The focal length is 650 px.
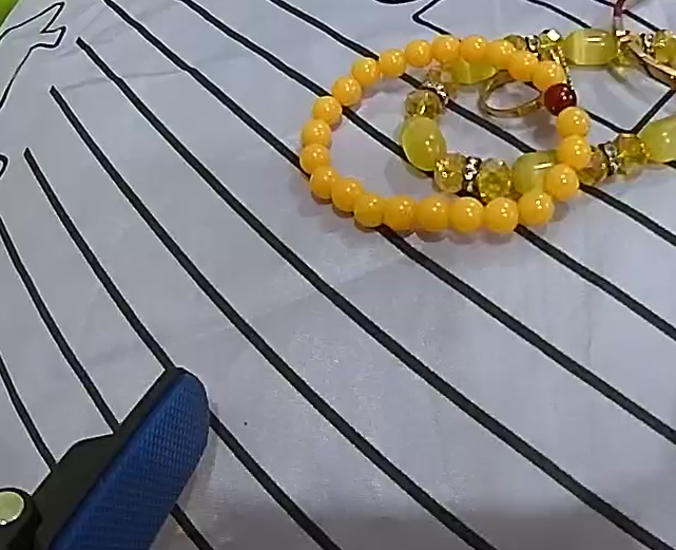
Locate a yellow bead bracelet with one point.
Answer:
[446,135]

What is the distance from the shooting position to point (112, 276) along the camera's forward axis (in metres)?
0.156

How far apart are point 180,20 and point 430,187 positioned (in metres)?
0.115

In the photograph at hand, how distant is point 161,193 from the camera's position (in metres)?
0.166

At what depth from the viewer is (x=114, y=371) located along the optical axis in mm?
143

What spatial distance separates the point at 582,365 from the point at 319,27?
0.126 metres

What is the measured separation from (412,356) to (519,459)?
1.17 inches

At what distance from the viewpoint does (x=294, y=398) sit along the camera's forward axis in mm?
130

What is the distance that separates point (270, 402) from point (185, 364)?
0.022 metres

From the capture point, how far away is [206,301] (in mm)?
146

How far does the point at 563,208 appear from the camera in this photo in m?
0.135

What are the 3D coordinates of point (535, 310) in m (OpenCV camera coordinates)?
(0.039, 0.008, 0.126)

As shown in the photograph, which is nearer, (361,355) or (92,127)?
(361,355)

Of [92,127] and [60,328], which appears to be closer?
[60,328]

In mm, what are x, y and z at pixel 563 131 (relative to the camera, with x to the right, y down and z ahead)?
(50, -31, 134)

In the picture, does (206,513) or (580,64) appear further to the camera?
(580,64)

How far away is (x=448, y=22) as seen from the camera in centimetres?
17.3

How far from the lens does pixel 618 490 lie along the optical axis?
0.104 meters
